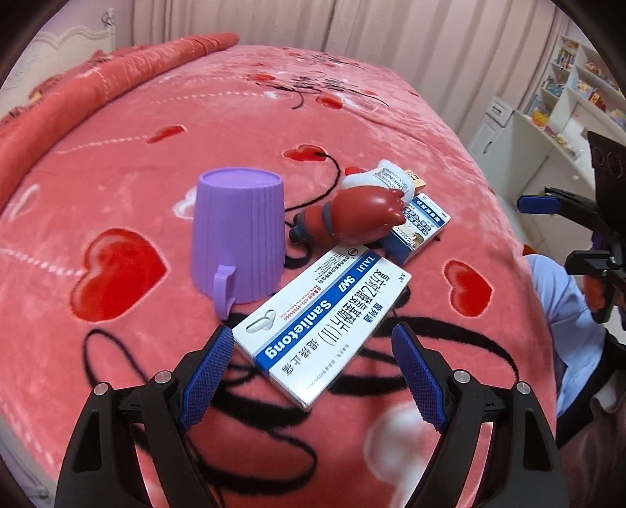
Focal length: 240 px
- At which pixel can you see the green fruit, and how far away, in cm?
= not in frame
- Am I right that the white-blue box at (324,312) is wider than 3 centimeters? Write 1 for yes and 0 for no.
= 1
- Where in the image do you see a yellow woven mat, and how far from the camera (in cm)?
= yellow woven mat not visible
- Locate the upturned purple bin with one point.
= (238,238)
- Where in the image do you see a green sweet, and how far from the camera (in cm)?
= no green sweet visible
